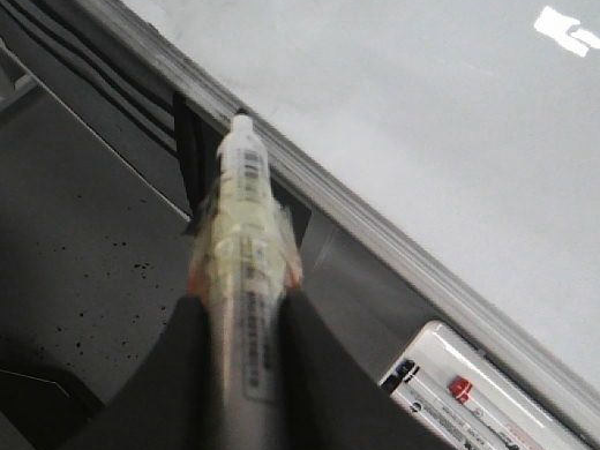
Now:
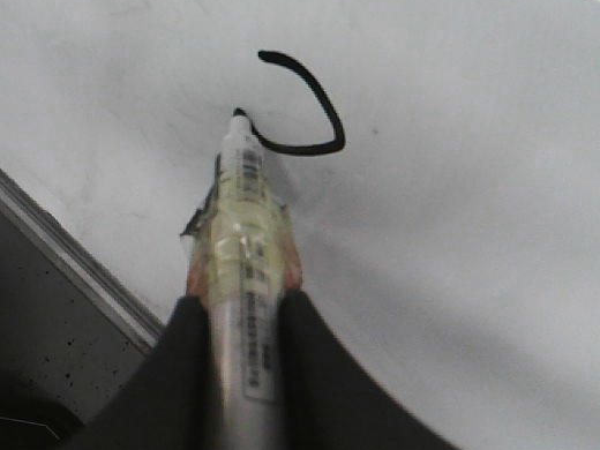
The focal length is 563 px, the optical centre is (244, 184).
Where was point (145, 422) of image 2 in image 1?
on the gripper
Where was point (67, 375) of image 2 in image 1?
[77, 345]
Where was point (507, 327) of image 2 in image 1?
[515, 10]
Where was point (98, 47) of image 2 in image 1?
out of view
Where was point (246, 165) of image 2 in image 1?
moved
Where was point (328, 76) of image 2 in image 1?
out of view
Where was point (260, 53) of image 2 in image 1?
out of view
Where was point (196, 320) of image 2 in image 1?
on the gripper
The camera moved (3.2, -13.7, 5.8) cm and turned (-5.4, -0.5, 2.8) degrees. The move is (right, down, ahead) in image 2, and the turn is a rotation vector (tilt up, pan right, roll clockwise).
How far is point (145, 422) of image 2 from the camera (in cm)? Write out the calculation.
Same point in image 1: it moves with the camera, so can't triangulate
Depth by eye ≈ 7.2 cm
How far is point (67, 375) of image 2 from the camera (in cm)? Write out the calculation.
Same point in image 1: (77, 345)
Lens distortion: small
Corrected for the turn = (77, 345) rotated by (5.4, 0.5, -2.8) degrees = (93, 296)
Shift in y = 296 − 375 = -79 px
Pixels from centre = 296 − 184 = 112 px
Depth = (focal length × move down − pixels from centre × move ahead) ÷ shift = (563 × (-13.7) − 112 × 5.8) ÷ (-79) = (-7713.1 − 649.6) ÷ (-79) = -8362.7 ÷ (-79) = 105.9 cm
